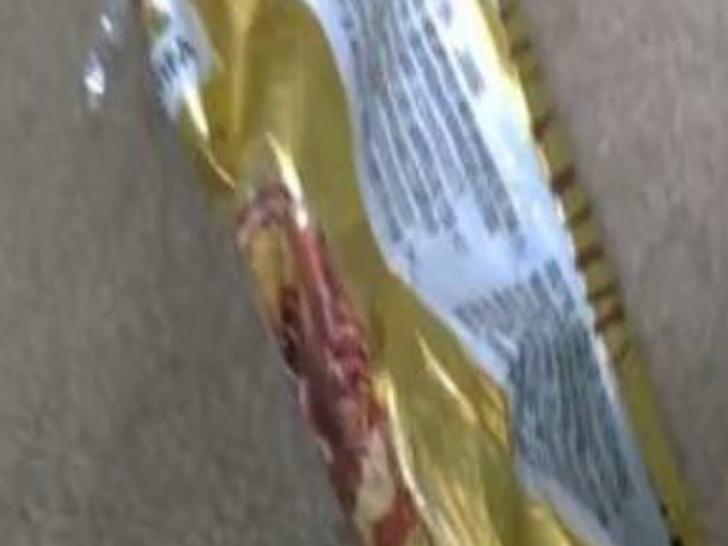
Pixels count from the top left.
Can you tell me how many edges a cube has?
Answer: 12 edges
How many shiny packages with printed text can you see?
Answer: Just one
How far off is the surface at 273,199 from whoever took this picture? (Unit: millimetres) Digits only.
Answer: 141
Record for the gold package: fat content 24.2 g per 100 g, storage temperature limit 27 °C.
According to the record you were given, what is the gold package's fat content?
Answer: 24.2 g per 100 g
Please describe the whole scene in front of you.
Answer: A crinkled, shiny gold package runs diagonally across the view, with a white panel of small blurry text and a reddish-brown printed picture. It rests on a plain grayish-beige surface that looks like carpet. The image is blurry, so the writing can't be read.
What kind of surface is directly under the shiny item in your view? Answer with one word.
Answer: Carpet
